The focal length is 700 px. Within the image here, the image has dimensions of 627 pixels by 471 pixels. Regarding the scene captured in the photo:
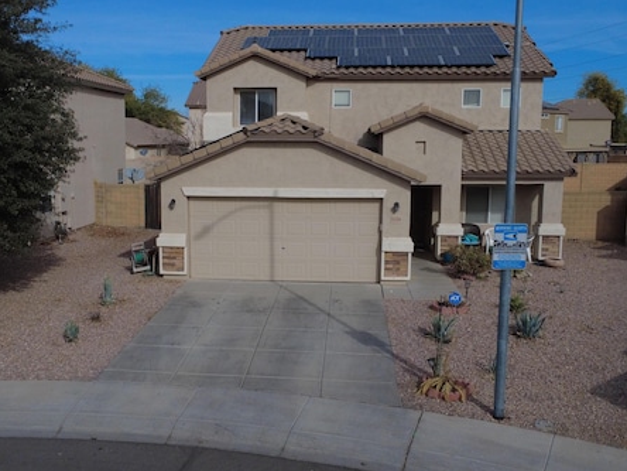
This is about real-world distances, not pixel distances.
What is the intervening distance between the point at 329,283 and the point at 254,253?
190 cm

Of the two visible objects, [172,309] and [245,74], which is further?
[245,74]

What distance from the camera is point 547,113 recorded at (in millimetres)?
61299

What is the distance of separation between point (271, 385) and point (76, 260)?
35.5 feet

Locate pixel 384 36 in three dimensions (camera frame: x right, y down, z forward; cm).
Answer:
(240, -674, 2385)

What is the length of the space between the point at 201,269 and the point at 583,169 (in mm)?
21654

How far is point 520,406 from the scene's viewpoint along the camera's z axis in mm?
9155

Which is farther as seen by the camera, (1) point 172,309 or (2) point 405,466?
(1) point 172,309

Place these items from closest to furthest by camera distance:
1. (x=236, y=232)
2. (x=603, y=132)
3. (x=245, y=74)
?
(x=236, y=232) < (x=245, y=74) < (x=603, y=132)

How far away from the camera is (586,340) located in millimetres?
11959

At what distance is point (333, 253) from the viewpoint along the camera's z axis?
16382 mm

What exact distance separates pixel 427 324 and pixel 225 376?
4.28m

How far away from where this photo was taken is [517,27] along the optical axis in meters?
8.35

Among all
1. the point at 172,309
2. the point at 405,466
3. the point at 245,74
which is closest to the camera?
the point at 405,466

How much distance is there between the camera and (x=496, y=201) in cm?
2015

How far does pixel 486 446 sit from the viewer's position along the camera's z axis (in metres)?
8.10

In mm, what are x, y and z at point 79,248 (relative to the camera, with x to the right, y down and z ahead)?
(-7161, 391, 21053)

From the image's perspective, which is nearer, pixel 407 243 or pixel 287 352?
pixel 287 352

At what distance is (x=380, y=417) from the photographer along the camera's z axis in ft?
29.1

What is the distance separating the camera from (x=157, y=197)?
25.6 meters

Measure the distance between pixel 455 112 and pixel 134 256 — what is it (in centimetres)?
1048

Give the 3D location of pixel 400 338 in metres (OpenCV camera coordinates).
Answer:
(1.48, 1.76, 12.11)

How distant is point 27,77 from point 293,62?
931cm
